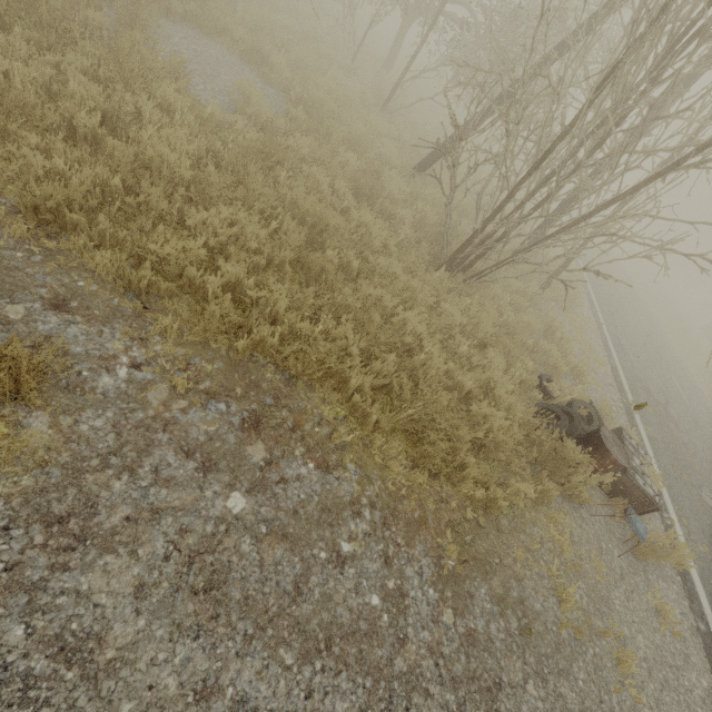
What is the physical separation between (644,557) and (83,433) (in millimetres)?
7017

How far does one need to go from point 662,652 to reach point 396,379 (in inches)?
186

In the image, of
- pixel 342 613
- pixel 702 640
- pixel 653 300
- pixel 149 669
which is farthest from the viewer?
pixel 653 300

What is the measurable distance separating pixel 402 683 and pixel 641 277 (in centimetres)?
3388

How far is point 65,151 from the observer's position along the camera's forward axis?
11.9 feet

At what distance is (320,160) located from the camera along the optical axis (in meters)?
6.29

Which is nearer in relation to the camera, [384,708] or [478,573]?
[384,708]

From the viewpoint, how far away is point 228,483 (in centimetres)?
288

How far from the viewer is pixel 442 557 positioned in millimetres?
3625

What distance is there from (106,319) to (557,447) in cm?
549

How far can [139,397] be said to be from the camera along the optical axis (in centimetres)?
286

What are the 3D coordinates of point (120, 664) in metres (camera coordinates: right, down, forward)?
(-1.33, 1.75, 2.02)

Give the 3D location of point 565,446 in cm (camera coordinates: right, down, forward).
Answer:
(290, 125, 492)

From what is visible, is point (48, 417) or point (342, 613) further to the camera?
point (342, 613)

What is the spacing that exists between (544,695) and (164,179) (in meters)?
6.45

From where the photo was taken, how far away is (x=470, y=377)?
16.8 ft

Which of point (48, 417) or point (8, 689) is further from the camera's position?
point (48, 417)

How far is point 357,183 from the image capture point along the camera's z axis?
265 inches

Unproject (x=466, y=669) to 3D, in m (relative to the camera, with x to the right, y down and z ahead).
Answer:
(0.96, 2.72, 3.09)

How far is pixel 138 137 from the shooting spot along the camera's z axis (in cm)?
402

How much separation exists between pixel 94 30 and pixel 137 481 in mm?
6160

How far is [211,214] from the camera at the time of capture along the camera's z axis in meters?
3.85

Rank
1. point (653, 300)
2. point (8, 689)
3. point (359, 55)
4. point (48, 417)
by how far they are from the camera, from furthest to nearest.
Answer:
point (653, 300) > point (359, 55) > point (48, 417) > point (8, 689)
